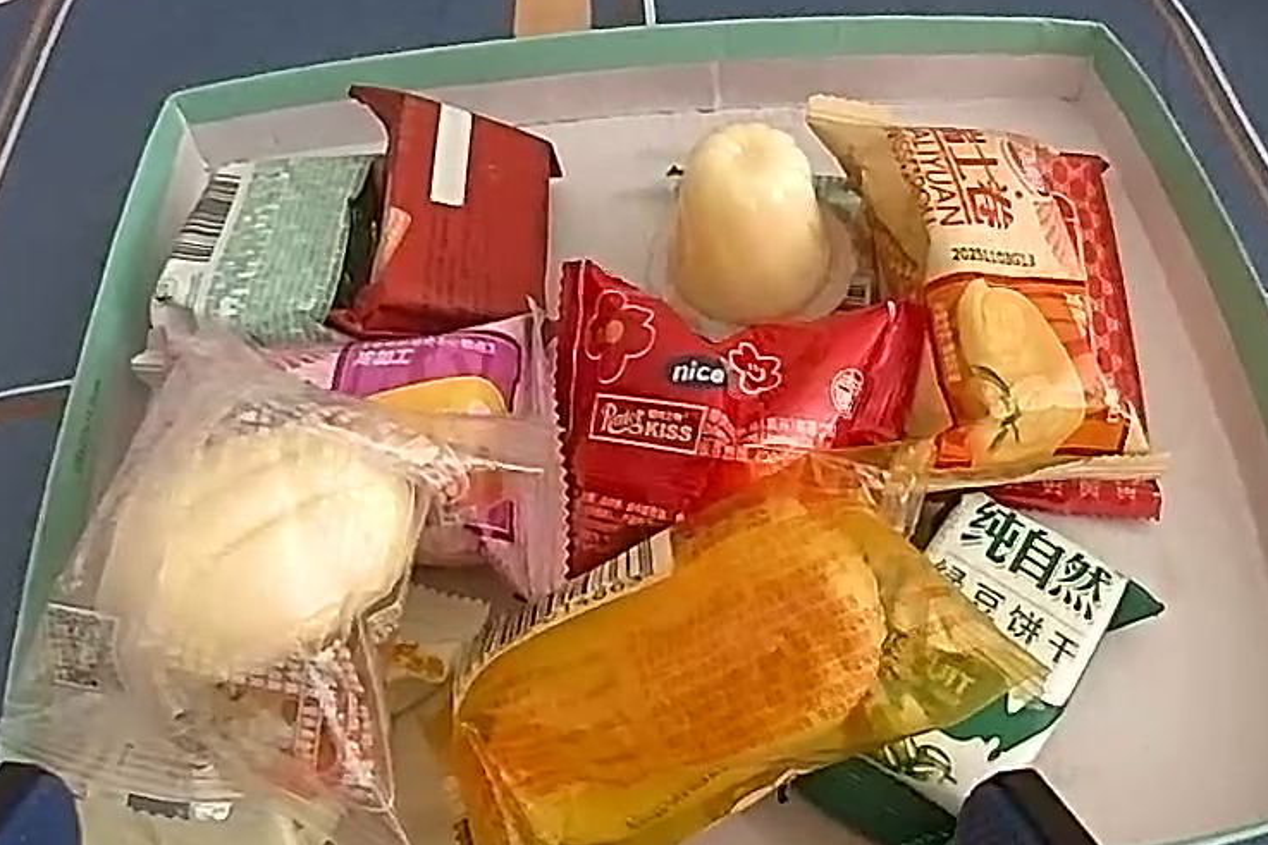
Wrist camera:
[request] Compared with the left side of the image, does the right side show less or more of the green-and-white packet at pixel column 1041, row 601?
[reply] more
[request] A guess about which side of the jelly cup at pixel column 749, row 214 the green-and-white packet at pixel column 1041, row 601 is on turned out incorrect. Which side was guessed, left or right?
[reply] left
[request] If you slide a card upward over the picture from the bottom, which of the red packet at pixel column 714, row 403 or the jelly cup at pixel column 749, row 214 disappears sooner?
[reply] the red packet
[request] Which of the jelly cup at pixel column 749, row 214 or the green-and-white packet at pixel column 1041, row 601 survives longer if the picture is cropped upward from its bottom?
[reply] the jelly cup
